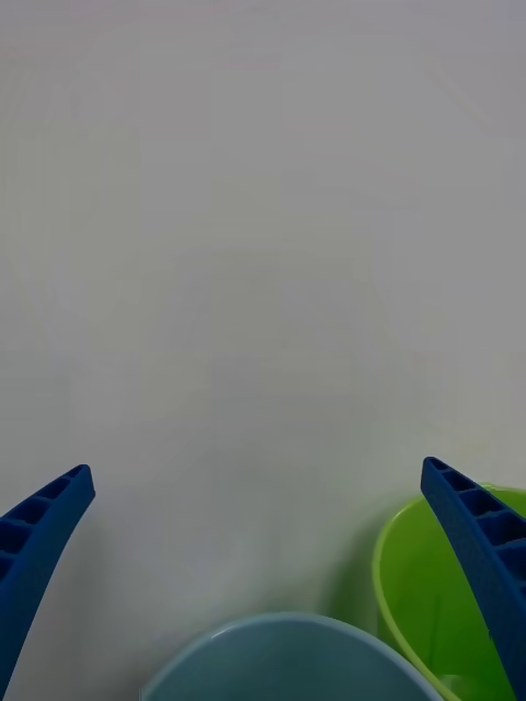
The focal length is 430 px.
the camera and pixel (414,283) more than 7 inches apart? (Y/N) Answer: Y
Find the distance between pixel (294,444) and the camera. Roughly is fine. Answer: Pixel (294,444) sits about 10 inches away.
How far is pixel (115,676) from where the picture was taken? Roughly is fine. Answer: It's 9 inches away.
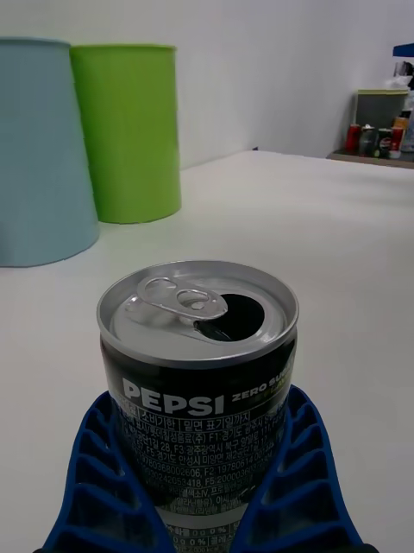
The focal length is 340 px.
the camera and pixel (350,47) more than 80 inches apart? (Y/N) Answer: N
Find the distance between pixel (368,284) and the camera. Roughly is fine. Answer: Pixel (368,284) sits about 14 inches away.
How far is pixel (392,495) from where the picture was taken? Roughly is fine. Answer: It's 7 inches away.
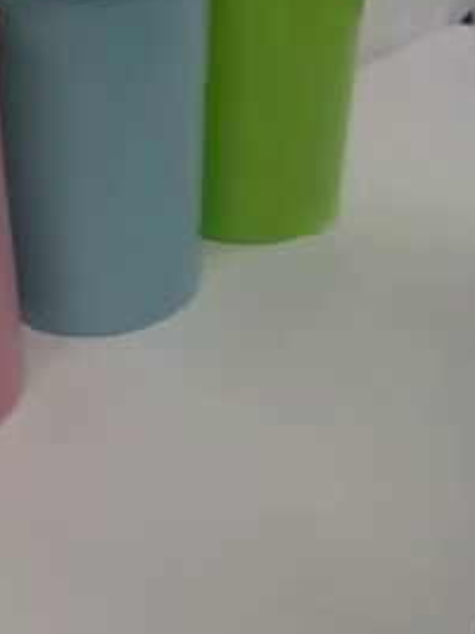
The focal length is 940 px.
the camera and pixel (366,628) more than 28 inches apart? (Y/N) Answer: N
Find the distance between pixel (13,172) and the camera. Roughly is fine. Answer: Pixel (13,172) sits about 22 inches away.
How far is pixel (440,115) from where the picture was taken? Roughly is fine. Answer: It's 37 inches away.
